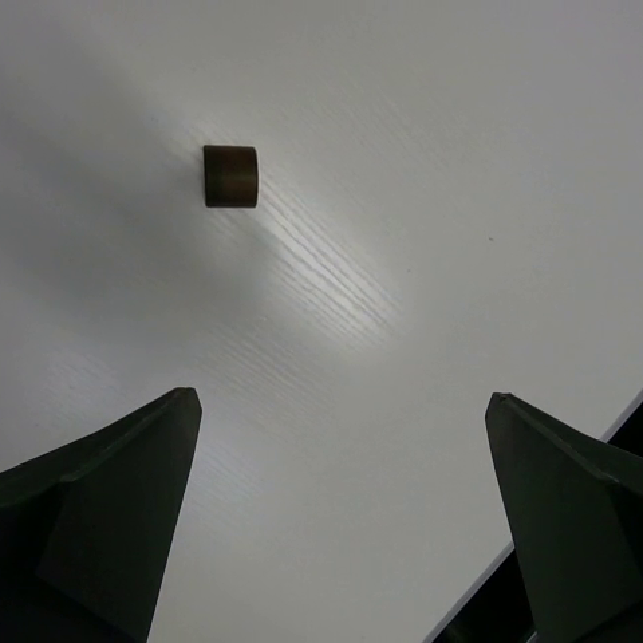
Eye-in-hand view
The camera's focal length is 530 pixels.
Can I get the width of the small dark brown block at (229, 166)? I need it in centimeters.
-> 3.0 cm
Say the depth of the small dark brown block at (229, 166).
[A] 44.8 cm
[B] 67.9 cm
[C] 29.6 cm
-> C
